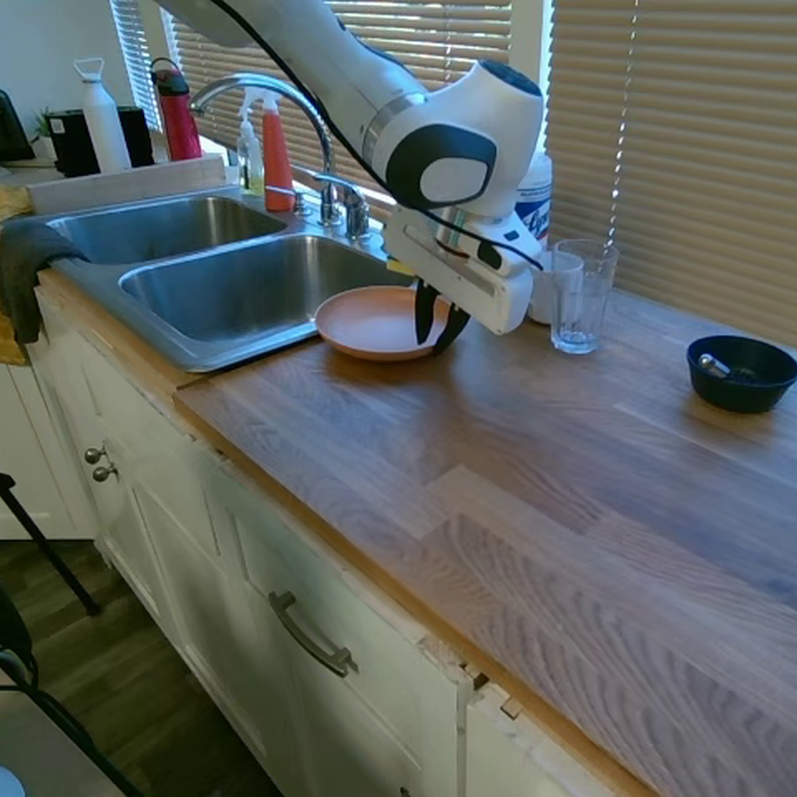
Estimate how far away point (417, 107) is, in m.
0.565
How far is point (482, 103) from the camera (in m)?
0.578
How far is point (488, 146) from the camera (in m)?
0.589
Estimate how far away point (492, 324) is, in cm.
72.7
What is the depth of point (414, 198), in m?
0.585
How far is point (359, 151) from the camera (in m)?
0.603
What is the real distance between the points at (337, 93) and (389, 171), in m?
0.108
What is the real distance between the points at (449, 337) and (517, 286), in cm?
13.5
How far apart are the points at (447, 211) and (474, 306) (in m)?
0.113
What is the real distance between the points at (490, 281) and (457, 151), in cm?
17.0
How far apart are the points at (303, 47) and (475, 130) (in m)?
0.161
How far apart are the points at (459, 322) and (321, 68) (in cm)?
30.4
